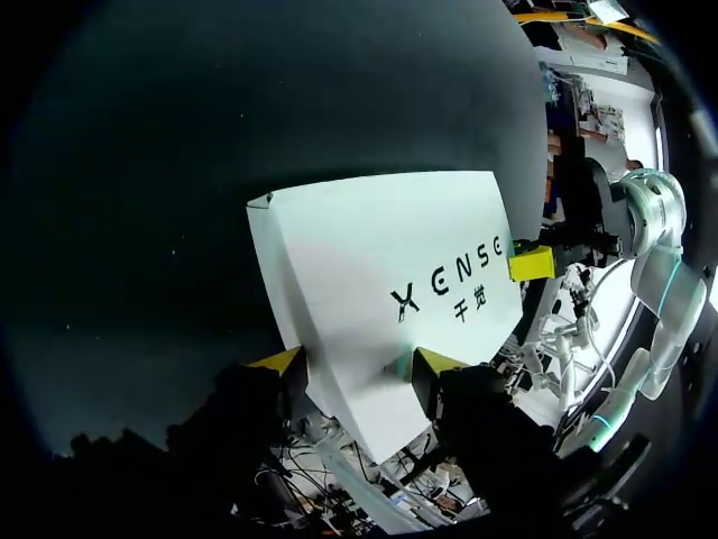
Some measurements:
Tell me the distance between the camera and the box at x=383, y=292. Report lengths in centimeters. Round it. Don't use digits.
Ten centimetres.
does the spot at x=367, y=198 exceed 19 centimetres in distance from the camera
No.
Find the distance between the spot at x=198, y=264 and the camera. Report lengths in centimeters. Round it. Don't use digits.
Ten centimetres.
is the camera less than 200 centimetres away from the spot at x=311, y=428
Yes.
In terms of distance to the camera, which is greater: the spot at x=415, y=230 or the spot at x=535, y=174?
The spot at x=535, y=174.
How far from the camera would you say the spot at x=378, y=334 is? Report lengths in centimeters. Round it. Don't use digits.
Ten centimetres.
